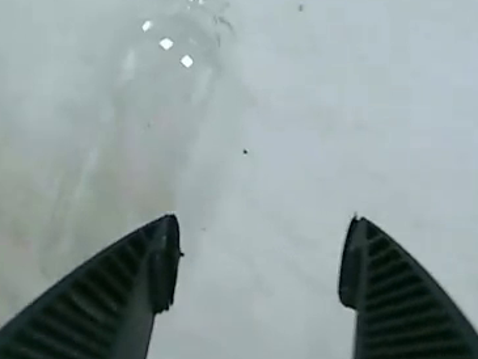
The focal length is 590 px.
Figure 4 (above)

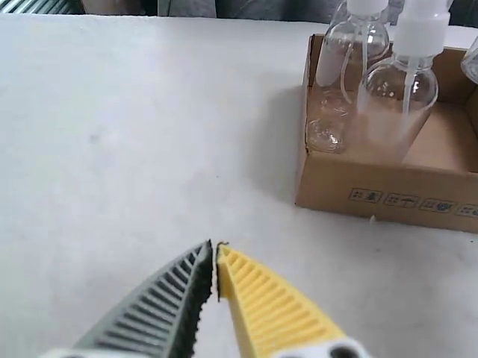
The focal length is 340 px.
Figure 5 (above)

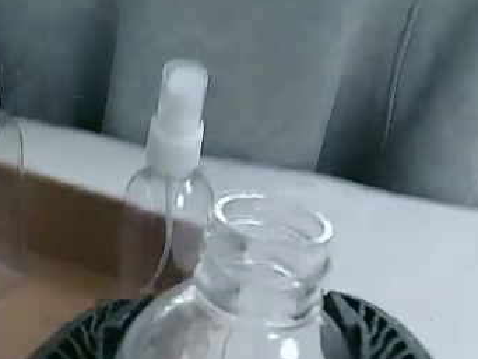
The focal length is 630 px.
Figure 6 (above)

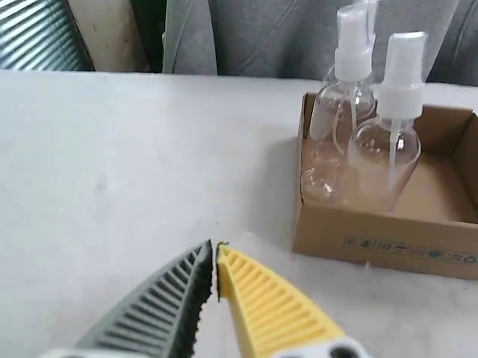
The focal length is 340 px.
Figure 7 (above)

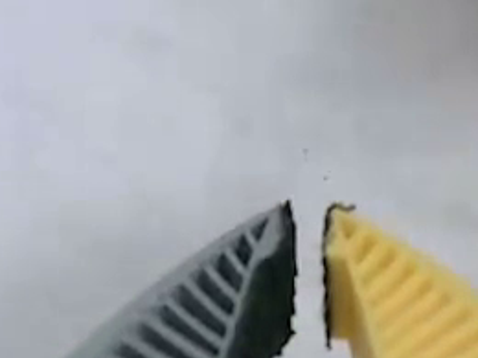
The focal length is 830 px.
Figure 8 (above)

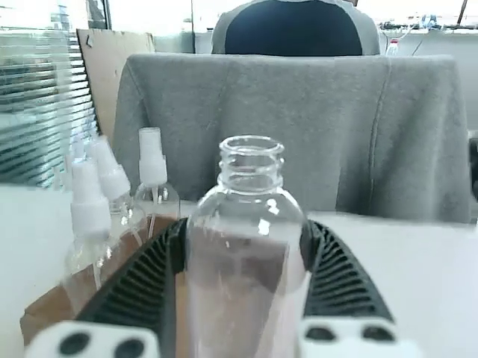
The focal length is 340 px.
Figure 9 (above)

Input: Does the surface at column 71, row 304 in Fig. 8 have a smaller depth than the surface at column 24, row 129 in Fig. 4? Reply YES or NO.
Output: YES
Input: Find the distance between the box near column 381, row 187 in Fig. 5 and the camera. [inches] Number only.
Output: 8.2
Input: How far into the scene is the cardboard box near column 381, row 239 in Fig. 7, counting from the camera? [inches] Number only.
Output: 8.6
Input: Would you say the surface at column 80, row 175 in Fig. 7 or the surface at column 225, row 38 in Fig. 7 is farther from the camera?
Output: surface at column 225, row 38 in Fig. 7
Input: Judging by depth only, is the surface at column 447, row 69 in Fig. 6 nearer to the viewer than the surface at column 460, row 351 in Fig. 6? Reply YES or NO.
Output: NO
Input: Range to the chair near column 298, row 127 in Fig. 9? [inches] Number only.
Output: 17.7
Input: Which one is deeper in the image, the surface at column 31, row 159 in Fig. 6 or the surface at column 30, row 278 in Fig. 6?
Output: surface at column 31, row 159 in Fig. 6
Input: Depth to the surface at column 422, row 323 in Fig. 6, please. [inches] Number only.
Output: 14.7
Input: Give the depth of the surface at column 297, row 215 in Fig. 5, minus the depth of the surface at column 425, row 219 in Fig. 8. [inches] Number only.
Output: 2.5
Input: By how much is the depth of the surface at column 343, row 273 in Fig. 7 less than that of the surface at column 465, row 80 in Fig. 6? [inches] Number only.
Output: 10.0
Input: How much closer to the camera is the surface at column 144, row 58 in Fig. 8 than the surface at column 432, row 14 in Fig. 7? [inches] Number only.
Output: 8.4
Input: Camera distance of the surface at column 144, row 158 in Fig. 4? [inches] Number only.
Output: 8.3
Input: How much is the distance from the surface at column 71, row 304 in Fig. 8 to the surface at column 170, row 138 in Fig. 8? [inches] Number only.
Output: 1.6
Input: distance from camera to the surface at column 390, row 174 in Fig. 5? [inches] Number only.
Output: 7.9
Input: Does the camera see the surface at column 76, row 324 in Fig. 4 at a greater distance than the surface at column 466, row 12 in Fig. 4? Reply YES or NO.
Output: NO
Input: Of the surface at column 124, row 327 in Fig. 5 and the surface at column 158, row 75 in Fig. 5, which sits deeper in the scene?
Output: surface at column 158, row 75 in Fig. 5
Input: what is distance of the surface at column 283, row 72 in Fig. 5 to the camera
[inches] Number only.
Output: 13.9
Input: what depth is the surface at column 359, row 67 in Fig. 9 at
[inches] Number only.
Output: 16.9
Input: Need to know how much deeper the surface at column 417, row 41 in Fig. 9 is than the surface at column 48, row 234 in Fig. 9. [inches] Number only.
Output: 67.9
